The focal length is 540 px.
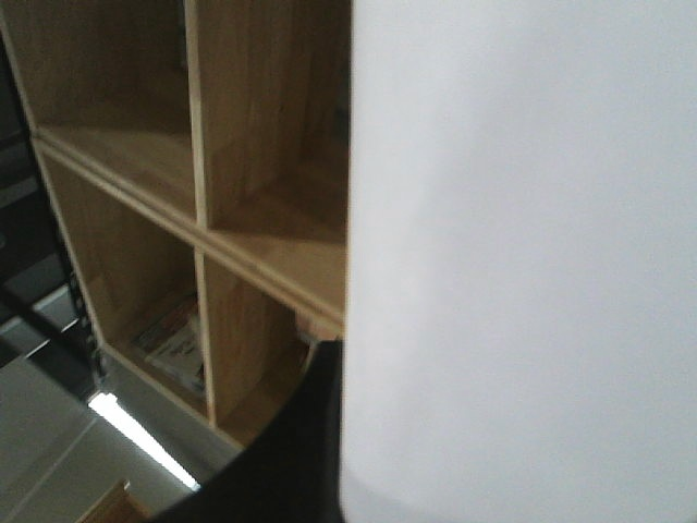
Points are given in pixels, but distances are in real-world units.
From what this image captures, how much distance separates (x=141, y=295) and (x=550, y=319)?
1281 millimetres

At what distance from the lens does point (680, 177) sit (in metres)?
0.04

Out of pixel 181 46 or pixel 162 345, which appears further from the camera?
pixel 162 345

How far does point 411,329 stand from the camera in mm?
62

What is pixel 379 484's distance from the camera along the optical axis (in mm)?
75

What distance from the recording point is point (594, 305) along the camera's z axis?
4.9 centimetres

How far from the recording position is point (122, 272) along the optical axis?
1.14 m

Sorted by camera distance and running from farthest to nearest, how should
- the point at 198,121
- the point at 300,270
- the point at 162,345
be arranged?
the point at 162,345 > the point at 300,270 > the point at 198,121

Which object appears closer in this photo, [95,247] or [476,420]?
[476,420]

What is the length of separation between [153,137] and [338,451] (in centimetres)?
80.4

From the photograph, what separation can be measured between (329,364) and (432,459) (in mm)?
38

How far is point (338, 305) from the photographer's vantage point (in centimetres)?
64.7

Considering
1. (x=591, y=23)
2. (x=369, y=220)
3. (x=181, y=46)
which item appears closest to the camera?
(x=591, y=23)

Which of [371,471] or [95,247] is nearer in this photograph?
[371,471]

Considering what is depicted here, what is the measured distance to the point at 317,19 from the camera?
672mm

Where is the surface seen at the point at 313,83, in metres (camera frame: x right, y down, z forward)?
(-0.048, -0.220, 0.739)

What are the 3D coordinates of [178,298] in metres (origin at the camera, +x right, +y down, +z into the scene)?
(-0.412, 0.130, 1.309)

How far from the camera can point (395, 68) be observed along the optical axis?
54mm

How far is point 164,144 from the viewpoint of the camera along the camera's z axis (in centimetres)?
80.5

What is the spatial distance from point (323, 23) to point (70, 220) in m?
0.57

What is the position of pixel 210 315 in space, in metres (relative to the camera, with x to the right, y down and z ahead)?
(-0.213, 0.111, 0.838)

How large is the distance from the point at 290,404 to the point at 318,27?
2.169 feet

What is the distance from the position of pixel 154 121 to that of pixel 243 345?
43.1cm
